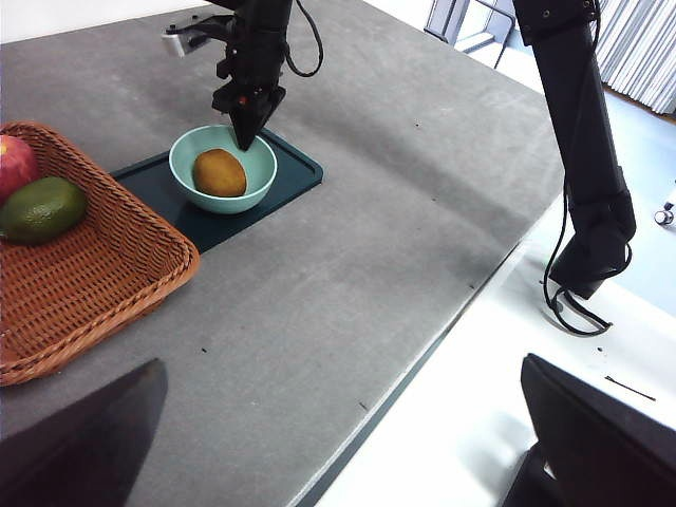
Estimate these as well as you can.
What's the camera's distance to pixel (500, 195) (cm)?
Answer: 73.1 cm.
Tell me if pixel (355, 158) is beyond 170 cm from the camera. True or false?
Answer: False.
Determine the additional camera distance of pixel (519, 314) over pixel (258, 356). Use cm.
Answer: 10.6 cm.
